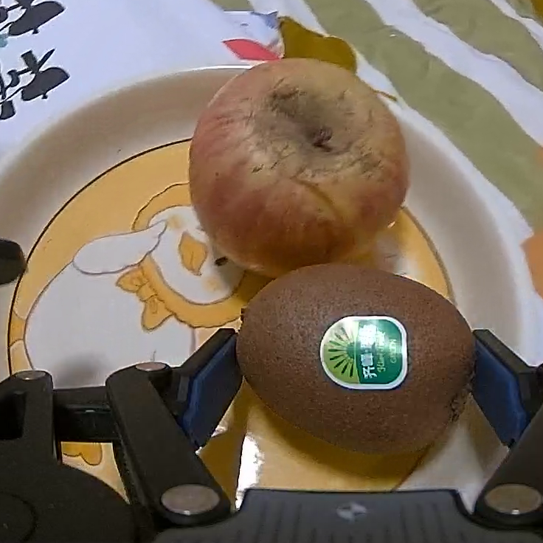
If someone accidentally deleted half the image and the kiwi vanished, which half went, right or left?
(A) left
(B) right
(B)
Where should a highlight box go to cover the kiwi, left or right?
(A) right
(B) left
(A)
